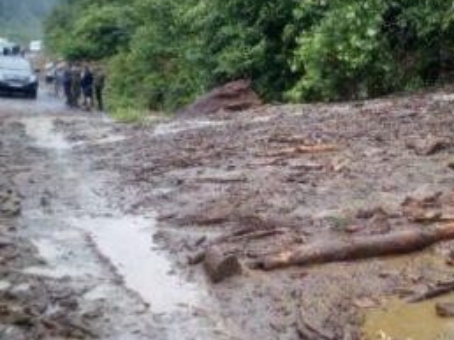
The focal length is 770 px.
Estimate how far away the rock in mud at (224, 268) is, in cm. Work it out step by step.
Opposite edges: (202, 265), (241, 265)
Physical span: about 33.2 cm
Apparent span = 241 - 202 = 39 px
Distance from the camera = focal length * physical span / apparent span = 770 * 33.2 / 39 = 655.5 cm
